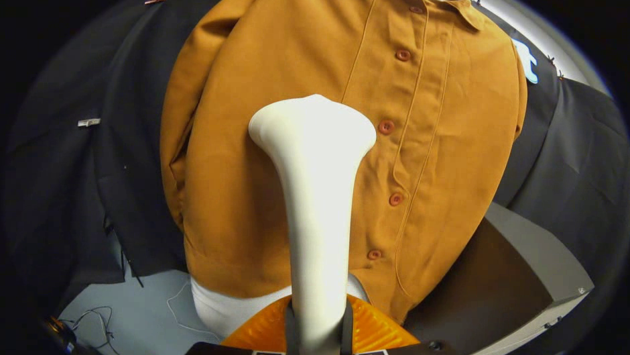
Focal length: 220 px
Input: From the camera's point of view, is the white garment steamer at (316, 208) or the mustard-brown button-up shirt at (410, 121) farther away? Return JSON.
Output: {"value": "mustard-brown button-up shirt"}
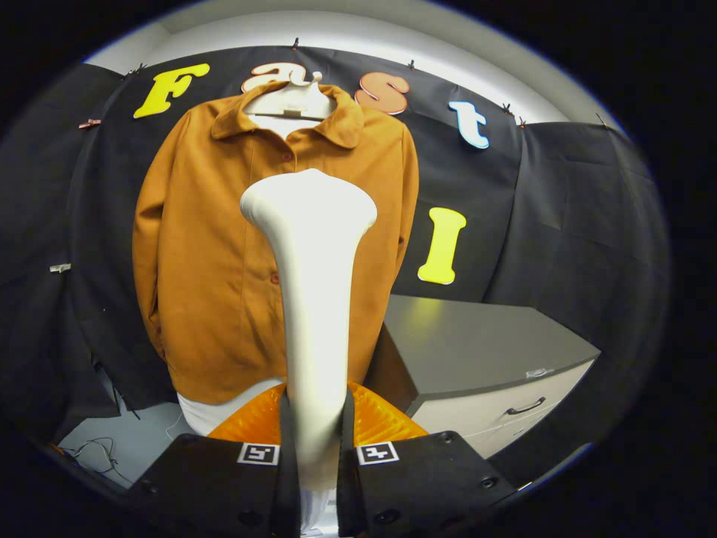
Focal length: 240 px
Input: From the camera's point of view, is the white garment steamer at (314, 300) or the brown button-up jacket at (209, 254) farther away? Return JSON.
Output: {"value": "brown button-up jacket"}
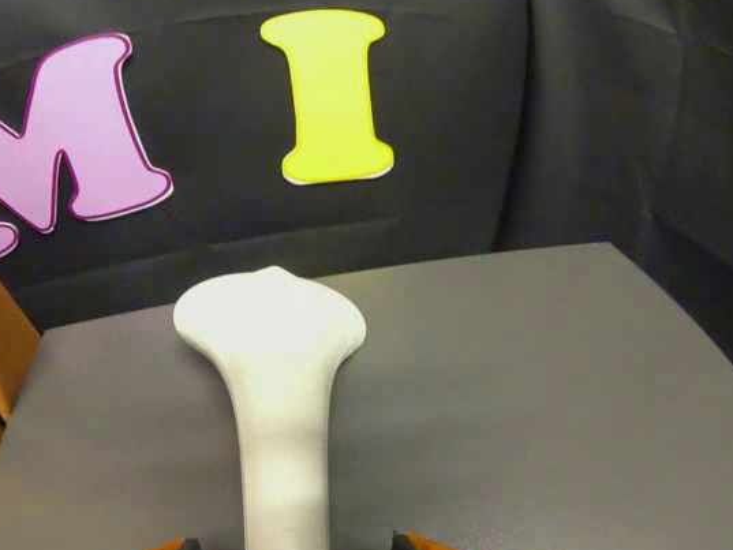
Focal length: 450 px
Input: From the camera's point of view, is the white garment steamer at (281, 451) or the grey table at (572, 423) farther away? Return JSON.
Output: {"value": "grey table"}
